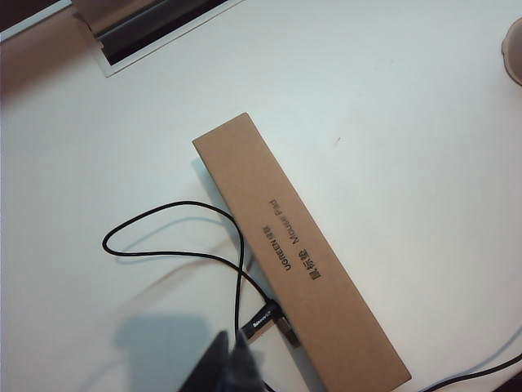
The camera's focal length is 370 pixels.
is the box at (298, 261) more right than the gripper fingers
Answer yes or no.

yes

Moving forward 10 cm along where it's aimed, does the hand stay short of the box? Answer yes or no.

yes

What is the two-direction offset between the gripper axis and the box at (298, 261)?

right by 3.5 cm, then down by 13.6 cm

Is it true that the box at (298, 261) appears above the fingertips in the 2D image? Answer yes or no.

yes

